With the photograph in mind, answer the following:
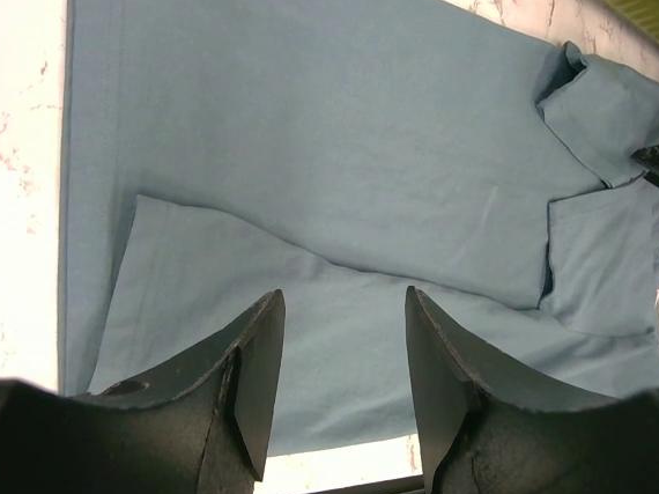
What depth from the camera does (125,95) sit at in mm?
257

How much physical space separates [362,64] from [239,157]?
0.382ft

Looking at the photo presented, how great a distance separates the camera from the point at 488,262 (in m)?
0.41

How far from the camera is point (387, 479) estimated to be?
0.39 m

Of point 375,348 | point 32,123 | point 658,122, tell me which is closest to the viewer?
point 32,123

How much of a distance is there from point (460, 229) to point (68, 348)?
0.30 m

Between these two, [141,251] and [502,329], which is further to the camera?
[502,329]

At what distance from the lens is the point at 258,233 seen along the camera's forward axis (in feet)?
1.00

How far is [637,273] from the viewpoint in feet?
1.76

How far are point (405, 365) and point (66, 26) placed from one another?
0.33 metres

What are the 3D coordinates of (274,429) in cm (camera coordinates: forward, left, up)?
(32.8, 3.9, -13.1)

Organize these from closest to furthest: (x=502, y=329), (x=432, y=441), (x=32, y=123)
(x=432, y=441)
(x=32, y=123)
(x=502, y=329)

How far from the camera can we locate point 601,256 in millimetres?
499

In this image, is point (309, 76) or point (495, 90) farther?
point (495, 90)

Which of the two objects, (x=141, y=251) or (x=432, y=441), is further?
(x=141, y=251)

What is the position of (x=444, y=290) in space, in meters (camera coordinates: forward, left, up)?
(0.387, -0.099, -0.038)

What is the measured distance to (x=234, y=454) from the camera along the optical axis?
85 mm

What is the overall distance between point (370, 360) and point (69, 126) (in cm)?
25.9

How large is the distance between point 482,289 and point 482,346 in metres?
0.34

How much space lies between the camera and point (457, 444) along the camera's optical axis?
0.08 meters

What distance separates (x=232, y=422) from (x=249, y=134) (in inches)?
9.32

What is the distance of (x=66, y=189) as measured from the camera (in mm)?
249

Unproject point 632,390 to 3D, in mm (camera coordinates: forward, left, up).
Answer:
(515, -357, -169)
